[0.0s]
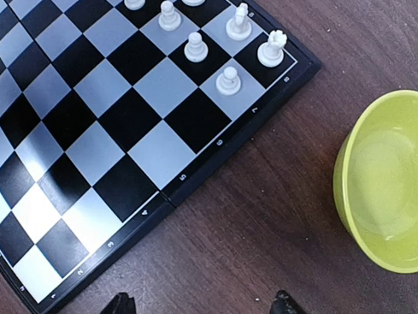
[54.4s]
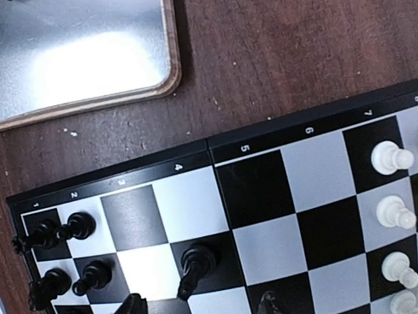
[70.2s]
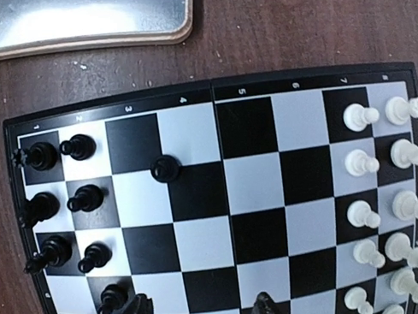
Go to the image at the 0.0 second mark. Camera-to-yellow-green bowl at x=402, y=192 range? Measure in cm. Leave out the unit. 18.8
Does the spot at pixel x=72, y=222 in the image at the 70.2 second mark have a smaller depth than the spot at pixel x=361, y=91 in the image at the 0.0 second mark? yes
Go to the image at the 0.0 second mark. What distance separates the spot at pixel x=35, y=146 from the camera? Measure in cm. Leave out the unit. 18.1
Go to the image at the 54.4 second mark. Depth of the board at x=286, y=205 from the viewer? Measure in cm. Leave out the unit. 13.4
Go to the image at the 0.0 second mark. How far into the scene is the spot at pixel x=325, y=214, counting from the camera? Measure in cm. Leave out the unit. 19.5
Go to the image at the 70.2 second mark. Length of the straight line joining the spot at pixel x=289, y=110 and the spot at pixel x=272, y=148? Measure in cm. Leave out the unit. 2.4
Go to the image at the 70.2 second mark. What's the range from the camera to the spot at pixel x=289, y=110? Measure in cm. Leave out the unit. 15.9
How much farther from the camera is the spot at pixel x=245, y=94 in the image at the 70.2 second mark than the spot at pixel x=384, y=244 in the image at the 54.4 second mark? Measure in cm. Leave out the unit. 3.2
